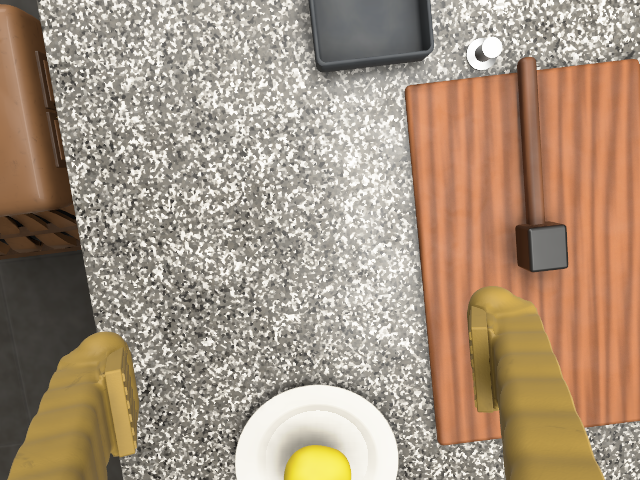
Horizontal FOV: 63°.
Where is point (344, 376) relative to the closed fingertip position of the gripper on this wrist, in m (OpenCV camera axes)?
(0.043, 0.151, 0.543)

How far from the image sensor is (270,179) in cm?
73.1

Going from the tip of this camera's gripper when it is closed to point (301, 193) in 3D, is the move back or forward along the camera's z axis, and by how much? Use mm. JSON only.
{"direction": "forward", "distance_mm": 506}

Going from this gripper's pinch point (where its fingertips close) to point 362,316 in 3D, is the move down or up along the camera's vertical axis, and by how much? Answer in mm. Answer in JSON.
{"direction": "down", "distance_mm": 61}

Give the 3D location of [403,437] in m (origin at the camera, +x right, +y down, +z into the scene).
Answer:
(0.125, 0.295, 0.787)

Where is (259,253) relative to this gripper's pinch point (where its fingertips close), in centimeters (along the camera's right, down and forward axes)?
(-7.8, -3.0, 51.6)

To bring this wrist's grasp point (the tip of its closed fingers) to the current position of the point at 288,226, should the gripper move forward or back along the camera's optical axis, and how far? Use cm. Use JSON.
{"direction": "forward", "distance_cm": 51.2}

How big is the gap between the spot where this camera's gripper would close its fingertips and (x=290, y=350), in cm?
54.8

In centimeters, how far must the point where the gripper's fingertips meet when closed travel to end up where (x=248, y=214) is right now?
52.3

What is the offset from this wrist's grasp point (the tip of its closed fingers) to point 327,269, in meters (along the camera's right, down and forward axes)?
(0.018, -0.007, 0.522)

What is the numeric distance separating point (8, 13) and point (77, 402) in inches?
38.07

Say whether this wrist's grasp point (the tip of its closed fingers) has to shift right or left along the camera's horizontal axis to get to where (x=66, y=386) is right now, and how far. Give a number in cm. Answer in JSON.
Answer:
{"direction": "left", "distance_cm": 8.0}

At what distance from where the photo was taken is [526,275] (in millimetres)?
741

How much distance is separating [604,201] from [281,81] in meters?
0.475

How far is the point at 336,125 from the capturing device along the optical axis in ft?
2.375

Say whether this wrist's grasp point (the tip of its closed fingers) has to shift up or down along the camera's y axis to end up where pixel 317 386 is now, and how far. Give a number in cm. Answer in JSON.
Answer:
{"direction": "down", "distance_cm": 16.1}

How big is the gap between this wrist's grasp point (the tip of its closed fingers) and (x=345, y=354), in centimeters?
55.3

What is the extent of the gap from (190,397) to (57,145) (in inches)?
21.52

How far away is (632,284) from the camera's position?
0.747 metres

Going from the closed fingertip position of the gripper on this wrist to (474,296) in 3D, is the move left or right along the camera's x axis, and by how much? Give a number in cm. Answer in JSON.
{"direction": "right", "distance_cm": 7.1}
